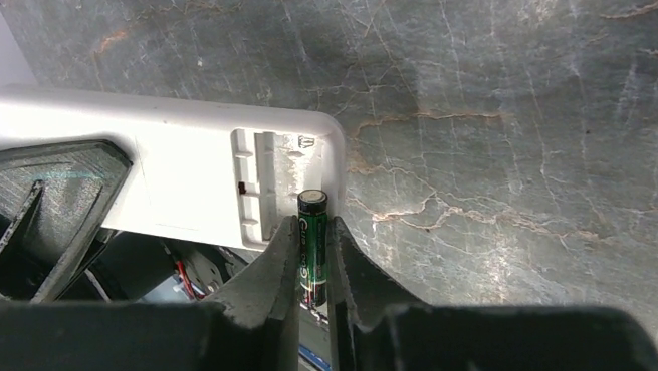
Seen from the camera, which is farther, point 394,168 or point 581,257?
point 394,168

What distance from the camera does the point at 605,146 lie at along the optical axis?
0.372 ft

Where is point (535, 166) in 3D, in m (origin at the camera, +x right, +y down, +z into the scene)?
(0.061, -0.006, 0.130)

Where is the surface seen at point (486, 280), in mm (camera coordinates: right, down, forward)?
(60, 36, 169)

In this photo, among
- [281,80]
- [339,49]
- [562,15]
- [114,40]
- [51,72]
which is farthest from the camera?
[51,72]

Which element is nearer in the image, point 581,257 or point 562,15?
point 562,15

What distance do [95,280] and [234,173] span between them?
0.290 m

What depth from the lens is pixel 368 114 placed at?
0.540 feet

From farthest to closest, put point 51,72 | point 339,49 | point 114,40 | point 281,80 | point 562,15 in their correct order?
1. point 51,72
2. point 114,40
3. point 281,80
4. point 339,49
5. point 562,15

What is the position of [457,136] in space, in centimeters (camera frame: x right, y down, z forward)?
(4.2, -1.6, 14.2)

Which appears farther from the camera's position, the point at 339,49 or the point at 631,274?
the point at 339,49

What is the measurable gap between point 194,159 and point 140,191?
2.7 centimetres

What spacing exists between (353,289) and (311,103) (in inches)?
4.42

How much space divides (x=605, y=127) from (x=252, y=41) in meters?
0.138

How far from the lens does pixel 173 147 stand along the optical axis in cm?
14.0

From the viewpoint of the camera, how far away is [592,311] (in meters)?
0.035

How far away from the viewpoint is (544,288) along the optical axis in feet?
0.498

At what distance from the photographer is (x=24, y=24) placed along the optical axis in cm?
40.3

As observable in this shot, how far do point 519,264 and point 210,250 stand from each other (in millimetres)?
270

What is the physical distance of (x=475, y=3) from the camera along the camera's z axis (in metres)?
0.116

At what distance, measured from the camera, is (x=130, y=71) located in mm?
292

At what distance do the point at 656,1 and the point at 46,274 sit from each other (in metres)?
0.208

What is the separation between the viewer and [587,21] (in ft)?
0.332
